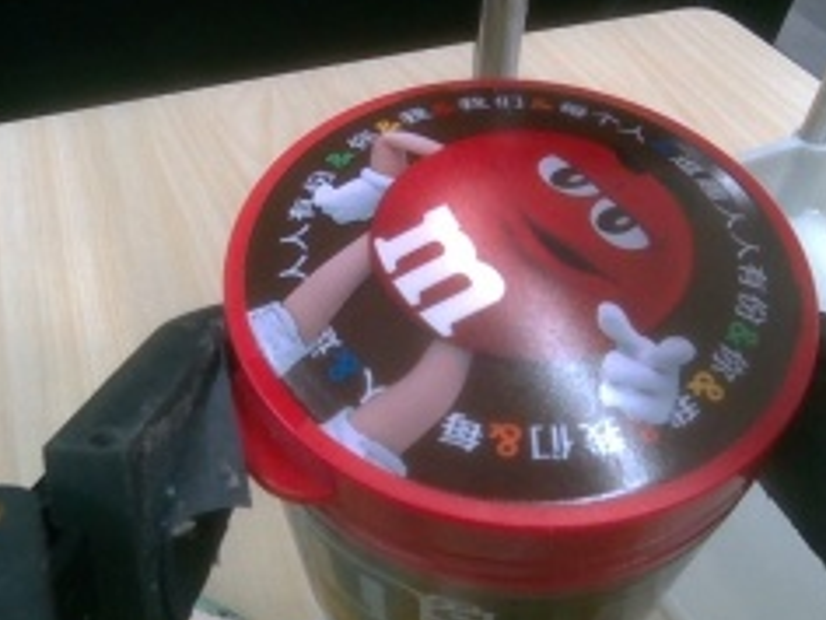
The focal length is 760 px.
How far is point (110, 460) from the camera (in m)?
0.064
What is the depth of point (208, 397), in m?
0.082
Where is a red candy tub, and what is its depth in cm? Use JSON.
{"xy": [523, 295], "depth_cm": 8.3}
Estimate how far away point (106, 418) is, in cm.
6.9
